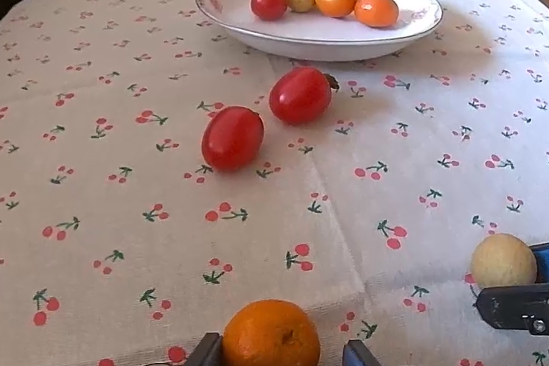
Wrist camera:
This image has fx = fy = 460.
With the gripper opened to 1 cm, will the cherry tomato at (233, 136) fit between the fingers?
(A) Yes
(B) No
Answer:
B
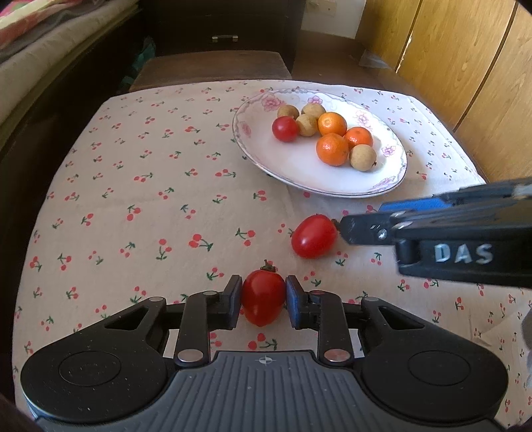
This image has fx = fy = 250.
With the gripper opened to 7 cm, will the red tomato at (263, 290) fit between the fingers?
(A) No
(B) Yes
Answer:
B
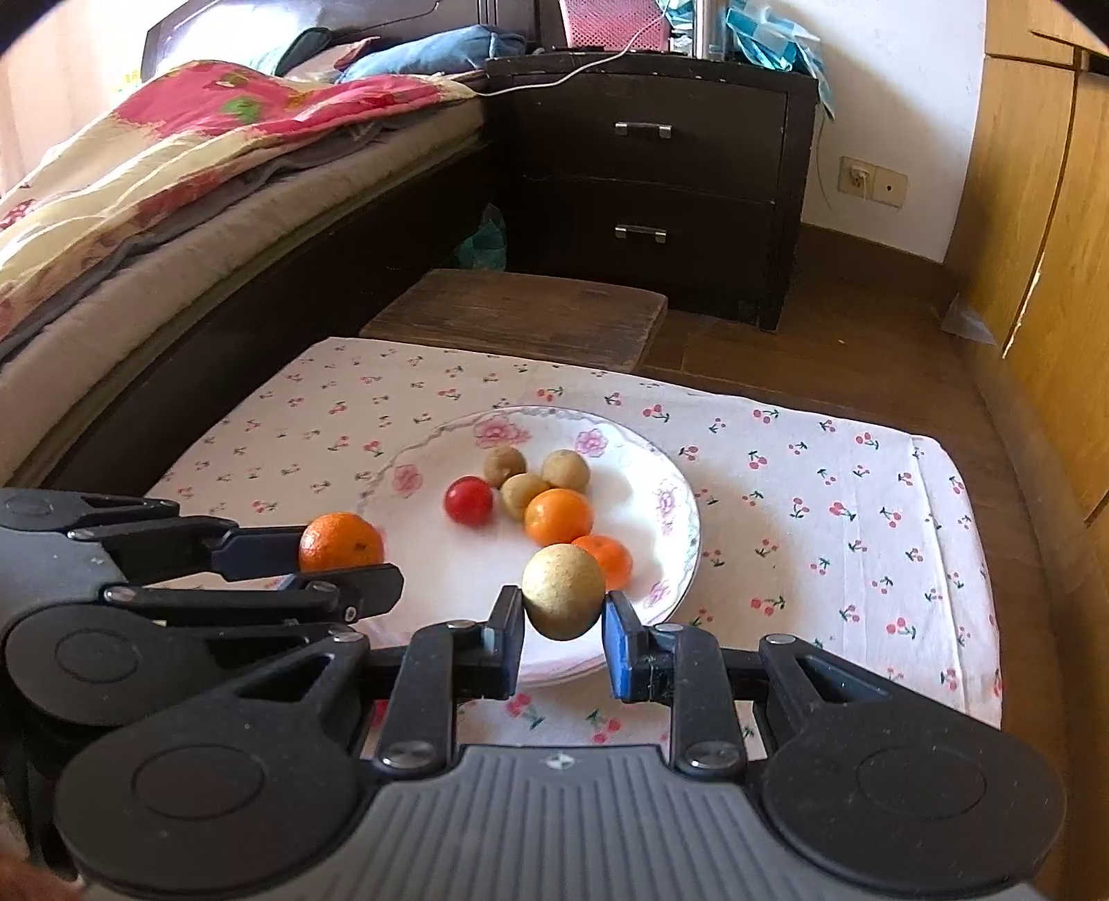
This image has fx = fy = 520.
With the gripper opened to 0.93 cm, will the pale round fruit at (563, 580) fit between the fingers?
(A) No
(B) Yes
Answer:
A
